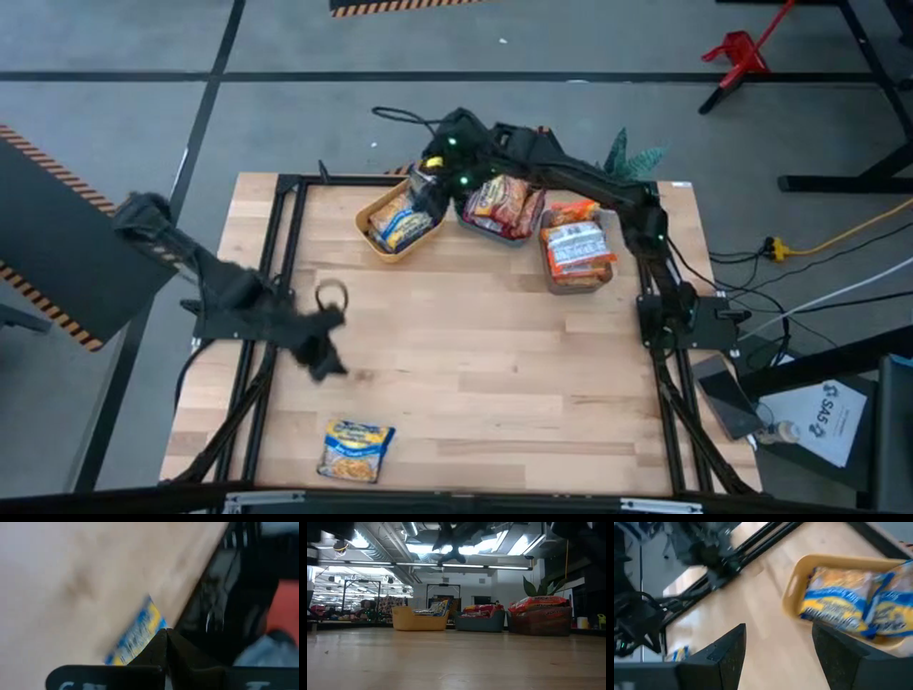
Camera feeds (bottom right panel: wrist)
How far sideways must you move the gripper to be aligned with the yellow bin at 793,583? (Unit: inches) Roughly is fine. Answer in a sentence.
The TCP must translate sideways to align with the yellow bin at 793,583, by 2 in to the right.

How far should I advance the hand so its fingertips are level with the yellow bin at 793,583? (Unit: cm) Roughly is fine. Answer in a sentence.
The fingertips would draw level with the yellow bin at 793,583 after a forward move of 23 cm.

